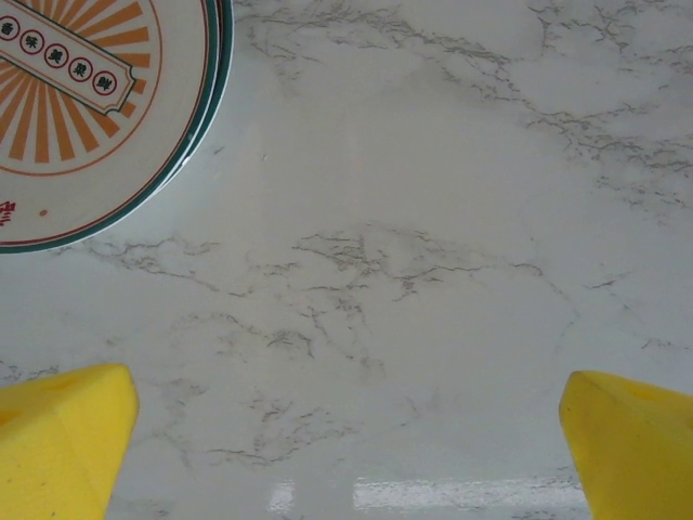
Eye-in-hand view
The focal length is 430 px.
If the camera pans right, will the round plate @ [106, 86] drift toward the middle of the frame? no
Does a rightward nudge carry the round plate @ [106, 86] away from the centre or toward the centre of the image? toward the centre
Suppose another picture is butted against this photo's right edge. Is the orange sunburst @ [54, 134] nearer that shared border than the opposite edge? no
